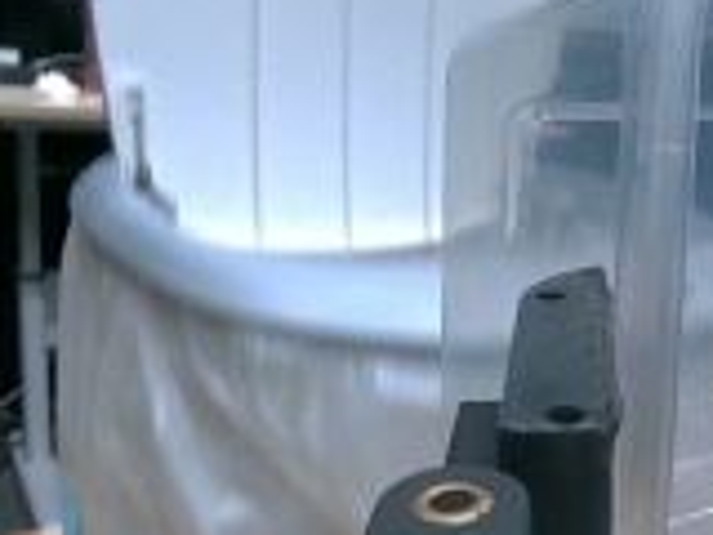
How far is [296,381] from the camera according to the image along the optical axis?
0.206m

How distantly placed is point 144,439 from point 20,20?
1.776 metres

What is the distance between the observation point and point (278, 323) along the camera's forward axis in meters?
0.207

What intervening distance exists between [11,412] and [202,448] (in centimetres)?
196.7

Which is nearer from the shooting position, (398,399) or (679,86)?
(679,86)

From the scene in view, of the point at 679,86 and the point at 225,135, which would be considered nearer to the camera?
the point at 679,86

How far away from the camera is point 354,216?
1.179 feet

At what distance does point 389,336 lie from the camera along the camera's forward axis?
0.200 m

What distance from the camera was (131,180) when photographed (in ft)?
1.034

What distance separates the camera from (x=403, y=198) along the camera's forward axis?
0.366 meters

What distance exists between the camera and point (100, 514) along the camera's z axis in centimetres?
27.1

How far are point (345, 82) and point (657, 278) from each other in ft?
0.886

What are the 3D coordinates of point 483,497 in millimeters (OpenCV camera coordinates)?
(9, 17, 69)

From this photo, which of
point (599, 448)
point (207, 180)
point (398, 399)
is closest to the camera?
point (599, 448)

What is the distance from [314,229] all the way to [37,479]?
1639 millimetres

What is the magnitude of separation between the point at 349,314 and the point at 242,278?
0.091 ft

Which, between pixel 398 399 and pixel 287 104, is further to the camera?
pixel 287 104

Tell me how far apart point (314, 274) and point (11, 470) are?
6.208 feet

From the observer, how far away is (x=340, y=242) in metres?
0.358

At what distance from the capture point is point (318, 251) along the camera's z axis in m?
0.355

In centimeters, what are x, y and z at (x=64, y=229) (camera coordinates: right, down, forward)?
(-52.7, -6.8, 198.9)

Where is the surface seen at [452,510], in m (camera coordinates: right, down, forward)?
(0.007, 0.018, 0.070)

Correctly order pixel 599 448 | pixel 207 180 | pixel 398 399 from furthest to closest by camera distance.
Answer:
pixel 207 180
pixel 398 399
pixel 599 448
